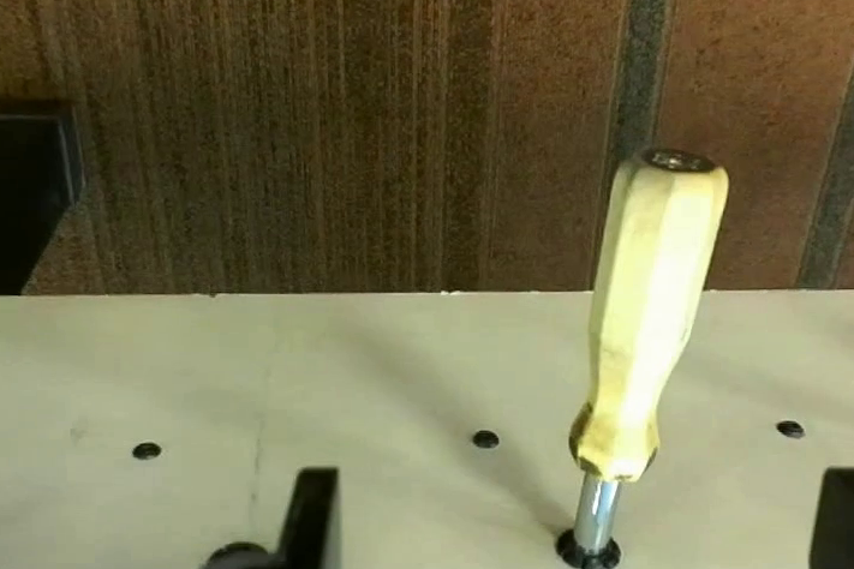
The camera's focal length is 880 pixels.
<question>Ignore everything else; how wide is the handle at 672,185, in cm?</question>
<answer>3cm.</answer>
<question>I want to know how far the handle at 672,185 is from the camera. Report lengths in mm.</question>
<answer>273mm.</answer>
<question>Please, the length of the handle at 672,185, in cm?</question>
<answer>12cm.</answer>
